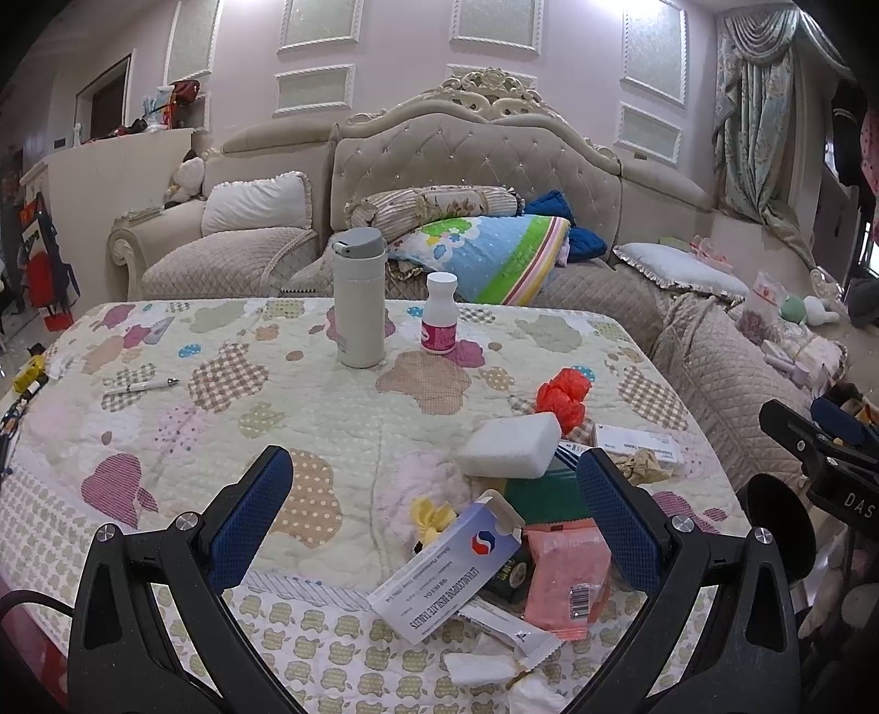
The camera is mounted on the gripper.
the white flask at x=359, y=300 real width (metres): 0.060
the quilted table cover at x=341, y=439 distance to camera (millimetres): 336
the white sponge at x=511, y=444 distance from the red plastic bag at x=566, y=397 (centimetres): 11.1
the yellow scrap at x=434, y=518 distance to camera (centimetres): 24.1
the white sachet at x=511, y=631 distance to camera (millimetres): 156
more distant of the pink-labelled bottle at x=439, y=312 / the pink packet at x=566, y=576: pink-labelled bottle
